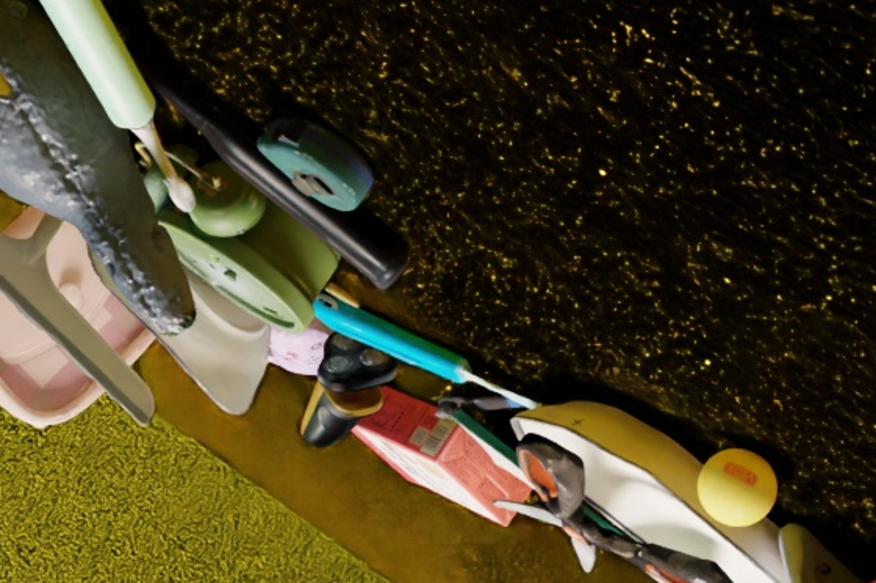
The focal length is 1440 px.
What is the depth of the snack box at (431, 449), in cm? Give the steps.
Opposite edges: (369, 415), (514, 520)
Physical size across the line of sight ≈ 14.8 cm
Apparent size = sqrt((514 - 369)^2 + (520 - 415)^2) = 179 px
Depth = focal length * physical size / apparent size = 1440 * 14.8 / 179 = 119.1 cm
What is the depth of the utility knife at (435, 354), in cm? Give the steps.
Opposite edges: (312, 303), (533, 407)
Physical size across the line of sight ≈ 16.4 cm
Apparent size = sqrt((533 - 312)^2 + (407 - 303)^2) = 244 px
Depth = focal length * physical size / apparent size = 1440 * 16.4 / 244 = 96.8 cm
